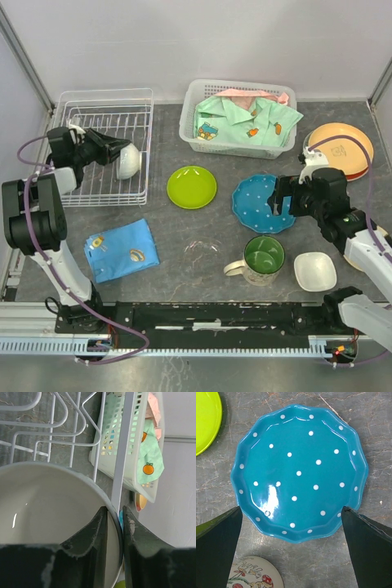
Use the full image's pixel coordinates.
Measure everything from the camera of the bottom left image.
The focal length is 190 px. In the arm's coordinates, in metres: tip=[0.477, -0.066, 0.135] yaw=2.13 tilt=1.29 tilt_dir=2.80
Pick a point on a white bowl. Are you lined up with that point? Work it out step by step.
White bowl: at (31, 506)
Where the gripper would land, going straight down: (86, 505)
Offset right in the image ≈ -0.017 m
Offset up in the image ≈ 0.000 m
Image right, in the arm's axes = (cos(yaw), sin(yaw)) = (cos(2.13), sin(2.13)) = (-0.531, 0.848)
Image up, in the arm's axes = (-sin(yaw), cos(yaw)) = (-0.848, -0.531)
Move = offset right × image right + offset up × image up = -0.017 × (-0.531, 0.848) + 0.000 × (-0.848, -0.531) = (0.009, -0.014) m
New position = tip + move = (0.477, -0.066) + (0.009, -0.014) = (0.486, -0.080) m
Length of the move = √(0.009² + (-0.014)²) = 0.017 m
Lined up (within 0.02 m)? 0.017 < 0.02, so yes
